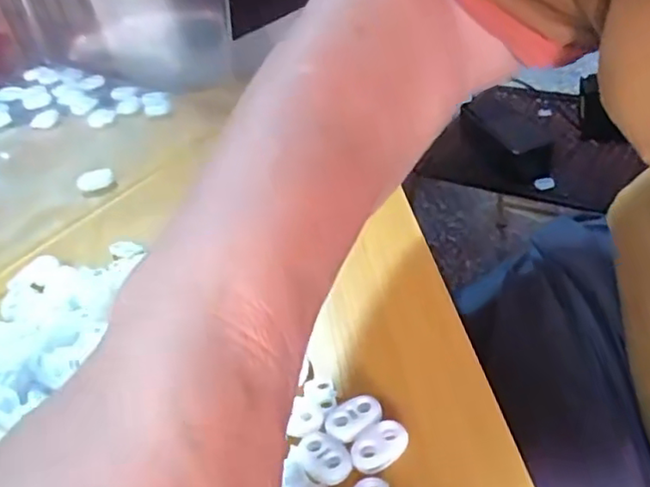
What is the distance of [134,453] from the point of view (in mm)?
125

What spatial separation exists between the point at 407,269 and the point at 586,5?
143 millimetres

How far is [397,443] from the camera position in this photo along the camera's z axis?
22.3cm

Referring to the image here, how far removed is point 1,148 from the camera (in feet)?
1.61

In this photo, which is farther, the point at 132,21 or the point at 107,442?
the point at 132,21

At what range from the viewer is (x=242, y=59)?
0.88 metres

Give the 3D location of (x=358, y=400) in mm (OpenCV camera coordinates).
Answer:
(13, 61, 239)

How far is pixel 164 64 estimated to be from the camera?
0.84 metres

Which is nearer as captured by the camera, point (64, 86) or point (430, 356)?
point (430, 356)

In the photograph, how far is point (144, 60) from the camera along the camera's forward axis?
2.703 ft

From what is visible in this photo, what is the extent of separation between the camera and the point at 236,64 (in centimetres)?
89.0

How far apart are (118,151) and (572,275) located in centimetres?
31.5

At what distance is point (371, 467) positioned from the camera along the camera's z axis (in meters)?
0.22

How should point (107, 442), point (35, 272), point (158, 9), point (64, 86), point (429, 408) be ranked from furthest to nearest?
1. point (158, 9)
2. point (64, 86)
3. point (35, 272)
4. point (429, 408)
5. point (107, 442)

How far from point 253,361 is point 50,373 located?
0.526 ft

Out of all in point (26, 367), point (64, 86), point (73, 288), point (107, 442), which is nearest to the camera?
point (107, 442)

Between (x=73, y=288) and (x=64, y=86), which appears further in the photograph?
(x=64, y=86)

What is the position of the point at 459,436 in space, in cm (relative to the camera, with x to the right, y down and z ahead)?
(5.1, 7.2, 22.9)

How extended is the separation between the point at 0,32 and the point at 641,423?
777mm

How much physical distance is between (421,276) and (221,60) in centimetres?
65.5

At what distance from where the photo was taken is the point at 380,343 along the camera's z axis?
10.69 inches

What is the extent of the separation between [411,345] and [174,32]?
0.63m

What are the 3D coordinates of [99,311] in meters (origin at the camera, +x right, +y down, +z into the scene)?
(-0.101, 0.031, 0.292)
